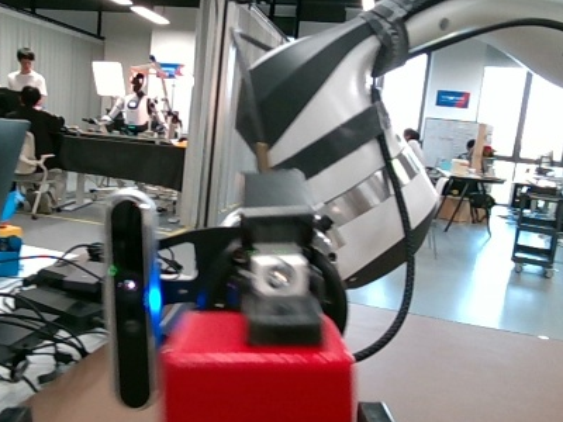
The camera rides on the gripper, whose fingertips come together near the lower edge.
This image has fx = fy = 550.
(1) Would you need to slide right to line up with the red block at pixel (258, 417)?
A. No B. Yes
Solution: B
